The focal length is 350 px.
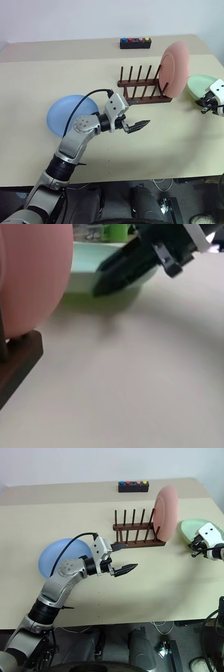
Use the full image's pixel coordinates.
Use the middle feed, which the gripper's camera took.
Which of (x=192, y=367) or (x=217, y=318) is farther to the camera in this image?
(x=217, y=318)

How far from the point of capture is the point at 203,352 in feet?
1.032

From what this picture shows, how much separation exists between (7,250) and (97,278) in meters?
0.160

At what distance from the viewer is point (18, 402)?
247 millimetres

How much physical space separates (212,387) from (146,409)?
58mm

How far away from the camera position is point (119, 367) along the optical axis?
0.952 ft

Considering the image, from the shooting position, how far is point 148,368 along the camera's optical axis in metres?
0.290

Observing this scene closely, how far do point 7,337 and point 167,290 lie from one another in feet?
0.728

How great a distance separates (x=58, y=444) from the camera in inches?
8.41

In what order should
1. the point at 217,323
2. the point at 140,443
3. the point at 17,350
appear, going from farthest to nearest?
the point at 217,323 > the point at 17,350 > the point at 140,443

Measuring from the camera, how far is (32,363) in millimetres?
284

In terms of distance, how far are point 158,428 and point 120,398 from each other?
0.127ft

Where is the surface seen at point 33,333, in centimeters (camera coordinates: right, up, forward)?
(-6.7, 0.2, 29.8)

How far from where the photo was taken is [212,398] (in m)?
0.259

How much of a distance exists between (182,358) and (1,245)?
0.564 ft

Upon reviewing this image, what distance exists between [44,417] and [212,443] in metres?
0.110

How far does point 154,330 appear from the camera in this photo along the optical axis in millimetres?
343

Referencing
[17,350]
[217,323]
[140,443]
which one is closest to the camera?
[140,443]

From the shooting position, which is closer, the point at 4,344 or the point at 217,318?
the point at 4,344

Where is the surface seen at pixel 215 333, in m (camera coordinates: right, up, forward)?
(0.098, 0.002, 0.344)

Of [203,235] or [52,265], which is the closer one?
[52,265]

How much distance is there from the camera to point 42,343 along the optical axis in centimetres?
30.3

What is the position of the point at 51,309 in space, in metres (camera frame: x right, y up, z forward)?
(-0.045, 0.019, 0.260)
